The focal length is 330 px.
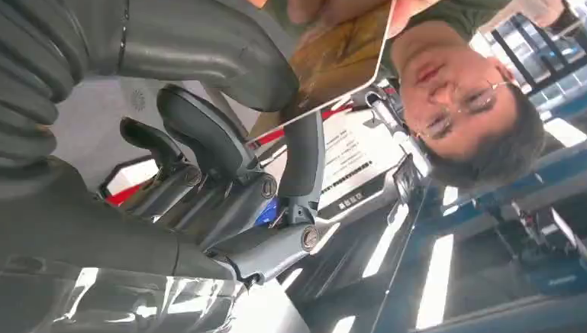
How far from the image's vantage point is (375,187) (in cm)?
607.4

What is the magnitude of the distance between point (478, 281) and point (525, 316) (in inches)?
38.55

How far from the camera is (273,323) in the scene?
3.326 meters

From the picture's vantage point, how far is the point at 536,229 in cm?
165.0

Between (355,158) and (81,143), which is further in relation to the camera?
(355,158)

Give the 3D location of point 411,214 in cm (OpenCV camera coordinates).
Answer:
(152.2, 61.6, 429.4)

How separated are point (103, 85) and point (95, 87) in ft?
0.166

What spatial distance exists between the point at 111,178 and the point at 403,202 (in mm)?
3544

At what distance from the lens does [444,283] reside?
2.598m

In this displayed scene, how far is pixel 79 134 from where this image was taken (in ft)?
7.468

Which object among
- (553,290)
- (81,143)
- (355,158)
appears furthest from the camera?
(355,158)

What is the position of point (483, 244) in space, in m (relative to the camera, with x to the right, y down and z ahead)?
(1.720, 0.710, 3.020)

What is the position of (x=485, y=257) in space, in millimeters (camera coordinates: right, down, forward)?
(1652, 778, 2865)

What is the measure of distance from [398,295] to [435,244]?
2.542ft

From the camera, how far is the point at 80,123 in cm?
218.1

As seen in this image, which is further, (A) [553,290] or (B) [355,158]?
(B) [355,158]

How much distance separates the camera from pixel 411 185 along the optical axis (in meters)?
4.772

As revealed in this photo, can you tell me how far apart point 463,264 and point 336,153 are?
3.700 meters

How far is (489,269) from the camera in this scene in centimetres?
269.7

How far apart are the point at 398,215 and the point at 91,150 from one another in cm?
354.4

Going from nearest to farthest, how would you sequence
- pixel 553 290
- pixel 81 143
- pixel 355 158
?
1. pixel 553 290
2. pixel 81 143
3. pixel 355 158

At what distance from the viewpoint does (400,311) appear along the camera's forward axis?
2604 mm
